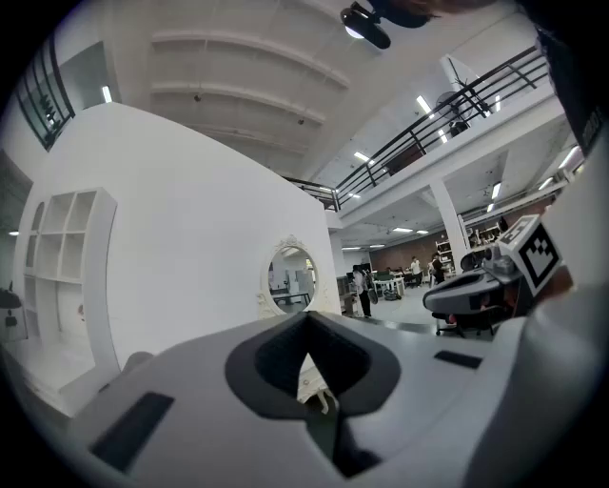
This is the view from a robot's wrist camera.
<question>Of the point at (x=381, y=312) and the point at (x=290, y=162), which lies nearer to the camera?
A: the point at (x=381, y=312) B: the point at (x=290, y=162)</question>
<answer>A</answer>
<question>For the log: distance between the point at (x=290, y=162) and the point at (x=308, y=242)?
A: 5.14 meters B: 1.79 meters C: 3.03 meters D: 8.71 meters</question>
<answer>A</answer>
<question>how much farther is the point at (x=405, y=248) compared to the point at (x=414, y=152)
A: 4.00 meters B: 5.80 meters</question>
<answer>A</answer>
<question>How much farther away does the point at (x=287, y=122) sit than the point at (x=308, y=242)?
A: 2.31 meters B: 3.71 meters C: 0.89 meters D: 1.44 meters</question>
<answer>A</answer>
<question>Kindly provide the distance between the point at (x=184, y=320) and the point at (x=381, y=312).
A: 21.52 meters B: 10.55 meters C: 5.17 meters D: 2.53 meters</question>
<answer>C</answer>
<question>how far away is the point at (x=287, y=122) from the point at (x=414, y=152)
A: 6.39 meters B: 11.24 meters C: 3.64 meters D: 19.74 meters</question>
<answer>C</answer>
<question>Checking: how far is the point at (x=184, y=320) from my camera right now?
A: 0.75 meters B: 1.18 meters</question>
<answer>A</answer>
